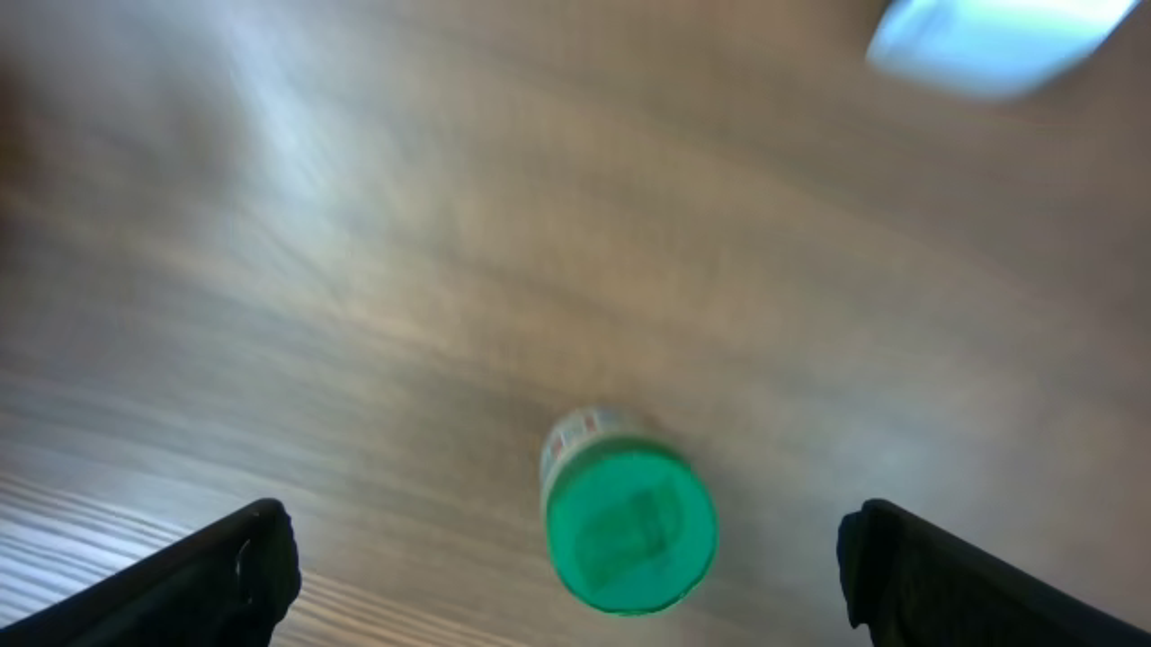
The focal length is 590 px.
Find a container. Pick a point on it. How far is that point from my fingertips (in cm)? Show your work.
Where the fingertips would meet: at (571, 531), depth ≈ 9.5 cm
Container: at (624, 500), depth ≈ 22.3 cm
Ahead = object depth - fingertip depth = 22.3 - 9.5 = 12.8 cm
Right of the fingertips ≈ 1.9 cm
Down from the fingertips ≈ 3.4 cm
Straight-line distance = √(ahead² + right² + down²) = √(12.8² + 1.9² + 3.4²) = 13.4 cm
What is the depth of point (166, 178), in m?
0.28
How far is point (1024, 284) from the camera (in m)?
0.32
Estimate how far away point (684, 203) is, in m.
0.31
